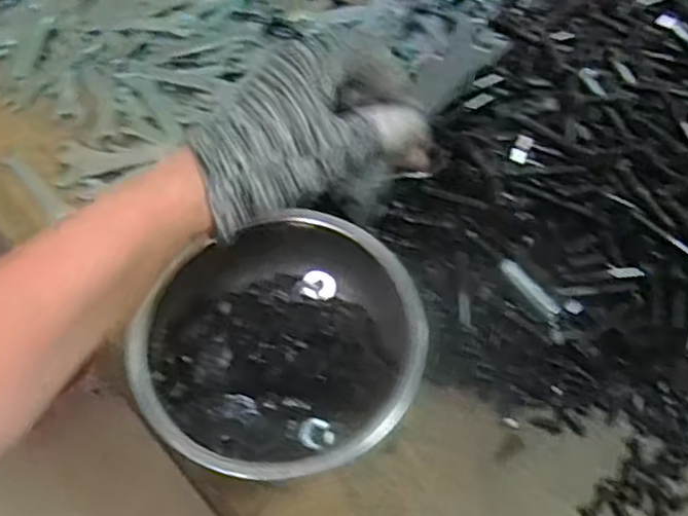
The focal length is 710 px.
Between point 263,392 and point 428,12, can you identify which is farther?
point 428,12

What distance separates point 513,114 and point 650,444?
251 mm

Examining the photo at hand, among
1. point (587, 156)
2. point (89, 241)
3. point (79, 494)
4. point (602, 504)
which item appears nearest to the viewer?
point (89, 241)

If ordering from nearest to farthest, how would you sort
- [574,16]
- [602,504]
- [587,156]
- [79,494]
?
[602,504] → [587,156] → [574,16] → [79,494]

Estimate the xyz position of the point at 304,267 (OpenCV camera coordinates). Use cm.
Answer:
(-2.7, 0.7, 50.1)

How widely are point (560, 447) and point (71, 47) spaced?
1.628 feet

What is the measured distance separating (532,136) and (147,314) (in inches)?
11.17

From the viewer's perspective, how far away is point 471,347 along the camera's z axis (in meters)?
0.470

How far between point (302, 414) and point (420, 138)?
194mm

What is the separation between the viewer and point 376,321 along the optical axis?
0.478 m

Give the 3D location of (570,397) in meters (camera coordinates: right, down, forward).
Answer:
(0.147, 0.090, 0.455)

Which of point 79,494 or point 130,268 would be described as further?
point 79,494

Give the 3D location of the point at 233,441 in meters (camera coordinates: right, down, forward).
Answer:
(-0.065, 0.109, 0.423)

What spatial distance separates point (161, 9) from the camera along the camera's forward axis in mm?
630

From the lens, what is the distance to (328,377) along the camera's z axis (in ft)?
1.500

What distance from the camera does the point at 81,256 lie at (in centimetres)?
30.3

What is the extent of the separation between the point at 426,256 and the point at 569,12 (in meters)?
0.254

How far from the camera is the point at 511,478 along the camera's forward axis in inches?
17.22

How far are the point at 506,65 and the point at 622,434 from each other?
28.4 centimetres

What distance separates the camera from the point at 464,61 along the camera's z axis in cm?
54.6

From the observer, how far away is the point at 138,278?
324 millimetres

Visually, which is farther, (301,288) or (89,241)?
(301,288)

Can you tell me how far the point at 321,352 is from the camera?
18.47 inches
